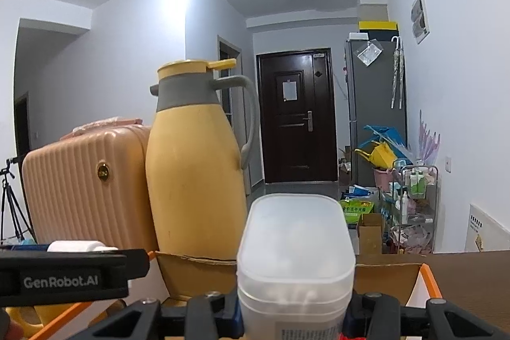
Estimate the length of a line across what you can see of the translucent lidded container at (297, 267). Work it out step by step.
Physical size ≈ 3.7 cm
Edges: (237, 278), (354, 278)
Size in pixels = 354 − 237 = 117 px
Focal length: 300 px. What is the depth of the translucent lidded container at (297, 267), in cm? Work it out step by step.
Distance from the camera = focal length × physical size ÷ size in pixels = 300 × 3.7 ÷ 117 = 9.5 cm
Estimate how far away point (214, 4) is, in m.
2.75
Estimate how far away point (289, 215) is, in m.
0.11
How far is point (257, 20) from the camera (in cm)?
379.7
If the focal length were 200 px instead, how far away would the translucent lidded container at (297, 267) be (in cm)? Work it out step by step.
Distance from the camera = focal length × physical size ÷ size in pixels = 200 × 3.7 ÷ 117 = 6.3 cm
